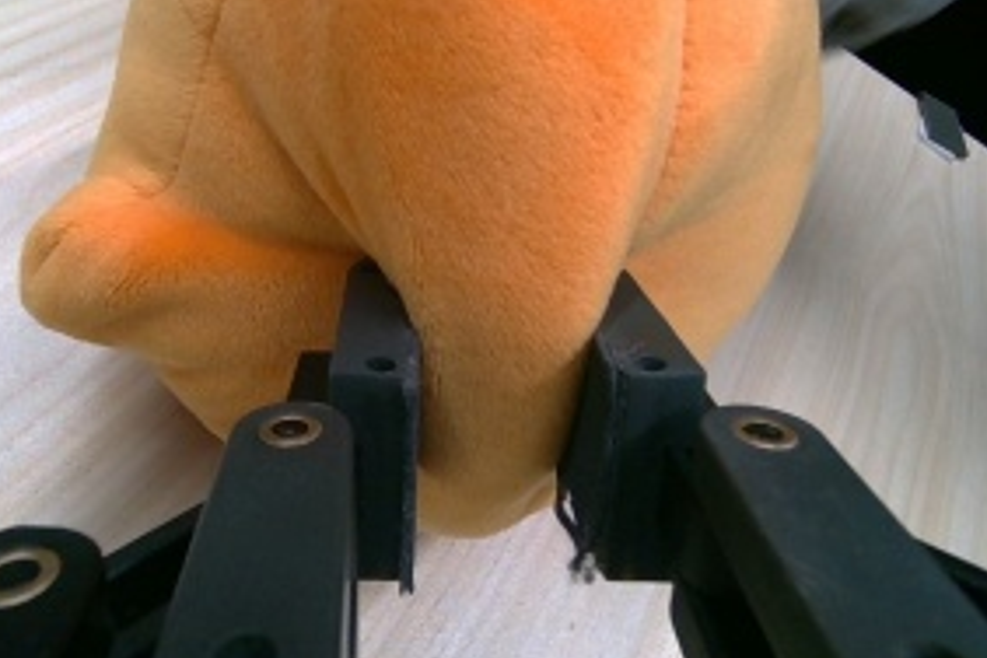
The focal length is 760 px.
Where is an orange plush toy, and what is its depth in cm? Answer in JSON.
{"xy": [463, 120], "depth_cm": 7.8}
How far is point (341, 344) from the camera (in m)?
0.080
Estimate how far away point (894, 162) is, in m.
0.333
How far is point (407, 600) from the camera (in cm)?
14.3
